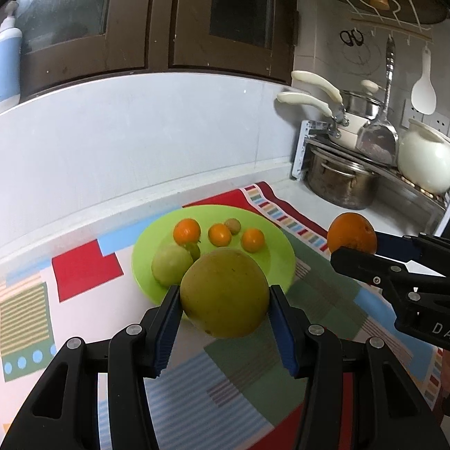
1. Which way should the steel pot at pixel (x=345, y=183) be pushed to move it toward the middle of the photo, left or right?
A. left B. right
A
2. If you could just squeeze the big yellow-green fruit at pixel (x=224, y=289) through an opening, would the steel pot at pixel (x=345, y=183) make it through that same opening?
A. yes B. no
B
